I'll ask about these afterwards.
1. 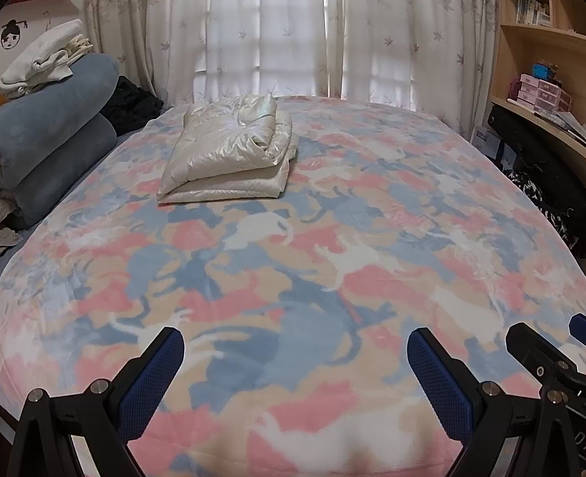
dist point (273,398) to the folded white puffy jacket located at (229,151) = 427 mm
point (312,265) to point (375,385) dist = 204 mm
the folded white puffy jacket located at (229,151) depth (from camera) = 488 mm
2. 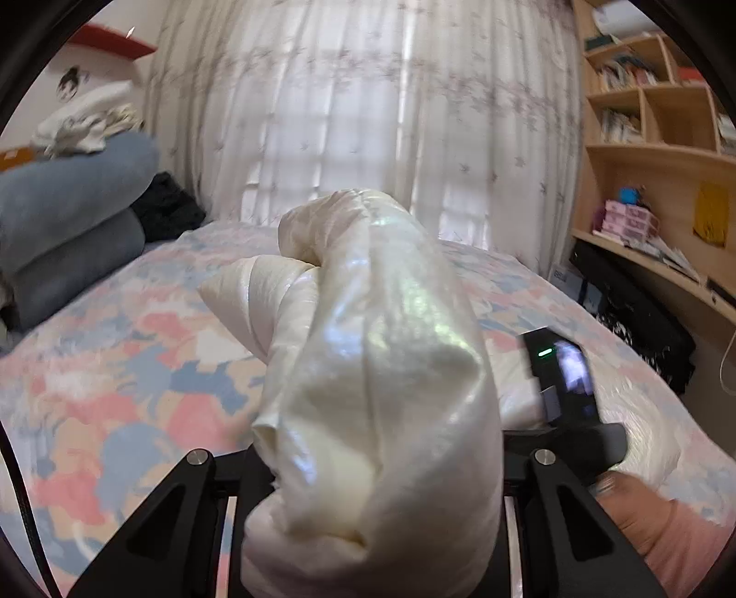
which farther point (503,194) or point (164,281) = point (503,194)
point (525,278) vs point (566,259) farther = point (566,259)
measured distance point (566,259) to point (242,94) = 1792 mm
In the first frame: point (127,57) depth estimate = 1117 mm
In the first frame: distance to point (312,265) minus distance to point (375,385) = 160 mm
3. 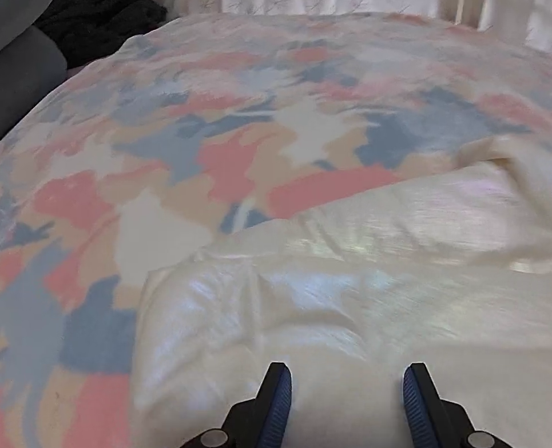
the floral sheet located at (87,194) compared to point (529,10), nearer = the floral sheet located at (87,194)
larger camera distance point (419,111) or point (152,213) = point (419,111)
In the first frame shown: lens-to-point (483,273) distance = 381 mm
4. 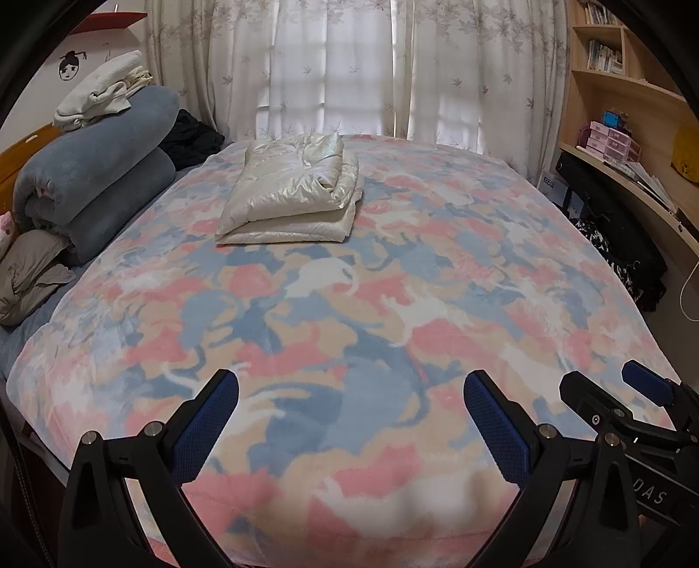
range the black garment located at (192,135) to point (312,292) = 1272 mm
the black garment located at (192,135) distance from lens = 1036 mm
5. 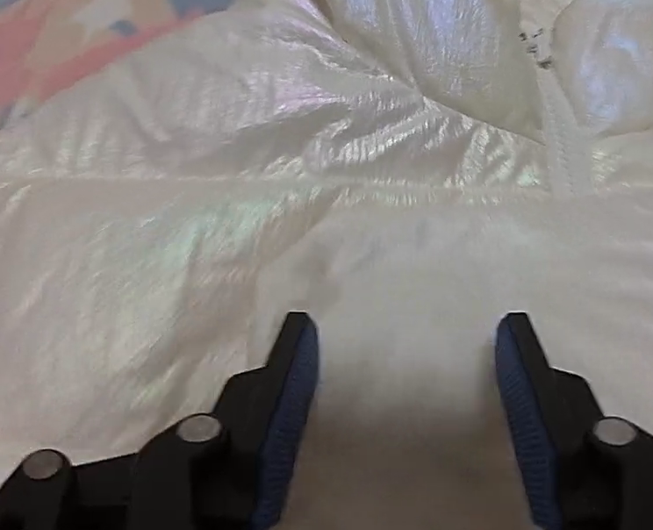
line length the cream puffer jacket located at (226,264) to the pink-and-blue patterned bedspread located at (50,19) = 258 mm
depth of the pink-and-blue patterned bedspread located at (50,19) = 298 mm
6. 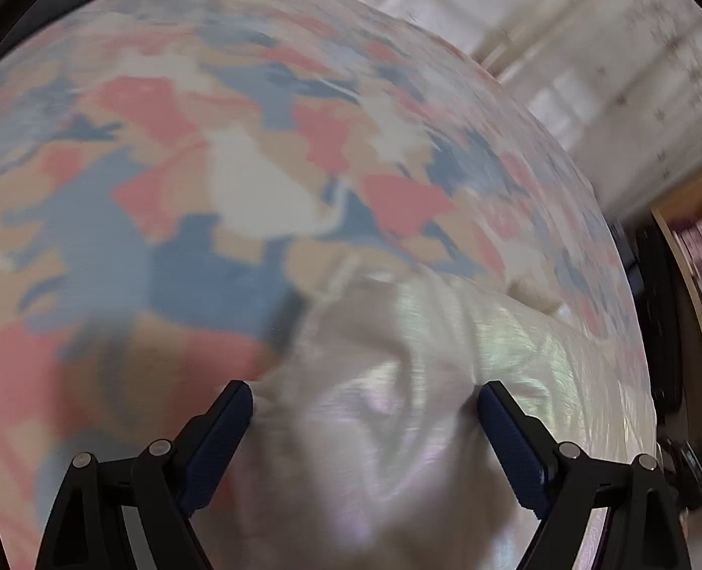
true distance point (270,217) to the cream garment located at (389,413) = 146 mm
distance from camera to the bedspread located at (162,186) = 170 mm
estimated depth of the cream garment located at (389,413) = 114 mm
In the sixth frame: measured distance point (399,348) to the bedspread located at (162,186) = 176 mm
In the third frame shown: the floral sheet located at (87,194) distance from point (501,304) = 352 mm
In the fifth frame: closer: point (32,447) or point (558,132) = point (32,447)
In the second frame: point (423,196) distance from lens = 1274 mm
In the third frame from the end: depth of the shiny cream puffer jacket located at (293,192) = 456 mm
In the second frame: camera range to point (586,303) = 1012 mm
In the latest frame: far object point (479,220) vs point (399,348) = point (479,220)
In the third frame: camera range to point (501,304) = 136 mm
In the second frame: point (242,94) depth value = 946 mm
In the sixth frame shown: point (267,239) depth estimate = 192 mm
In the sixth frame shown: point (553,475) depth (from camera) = 59 mm
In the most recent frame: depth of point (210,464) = 73 mm
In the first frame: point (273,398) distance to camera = 234 mm
